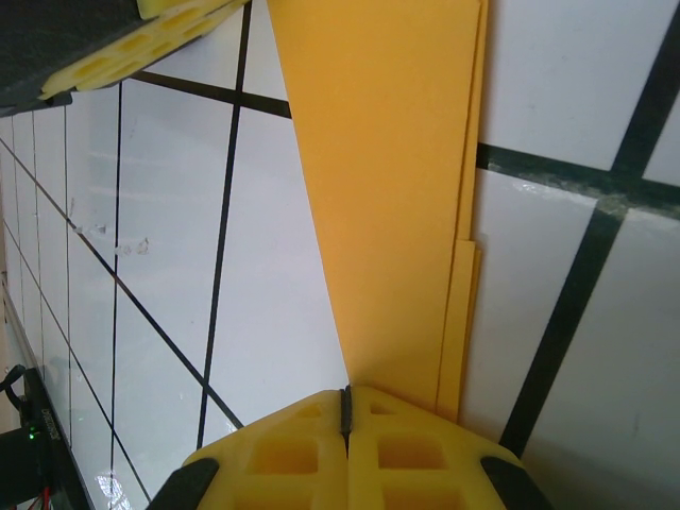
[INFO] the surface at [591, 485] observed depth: 2.5 inches
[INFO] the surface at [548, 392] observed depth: 2.6 inches
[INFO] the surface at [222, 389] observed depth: 5.7 inches
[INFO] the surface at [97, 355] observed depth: 10.2 inches
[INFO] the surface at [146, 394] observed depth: 7.9 inches
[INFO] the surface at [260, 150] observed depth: 4.5 inches
